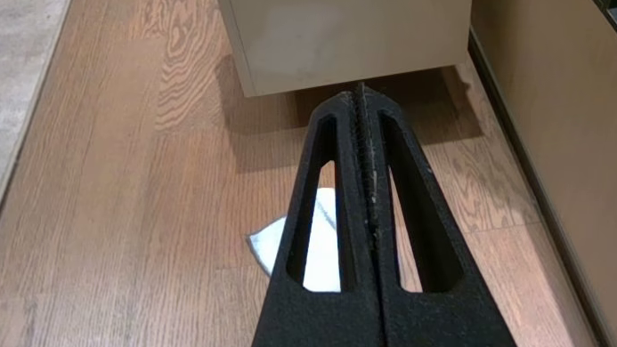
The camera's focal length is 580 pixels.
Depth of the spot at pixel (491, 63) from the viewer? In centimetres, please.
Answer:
~98.3 cm
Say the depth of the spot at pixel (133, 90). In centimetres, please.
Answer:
~116.3 cm
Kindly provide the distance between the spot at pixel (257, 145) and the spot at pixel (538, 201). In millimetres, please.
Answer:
~475 mm
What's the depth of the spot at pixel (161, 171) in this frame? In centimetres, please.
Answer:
~101.7 cm
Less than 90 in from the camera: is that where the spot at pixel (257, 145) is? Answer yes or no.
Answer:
yes
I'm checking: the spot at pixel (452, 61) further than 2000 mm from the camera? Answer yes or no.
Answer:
no
